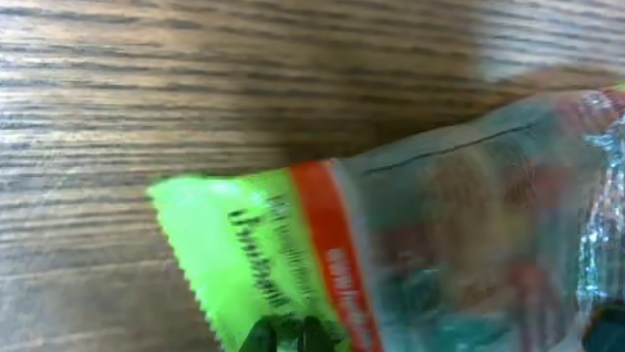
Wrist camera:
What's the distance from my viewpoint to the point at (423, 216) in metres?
0.095
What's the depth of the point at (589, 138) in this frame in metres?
0.102
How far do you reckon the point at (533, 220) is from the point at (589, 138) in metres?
0.024
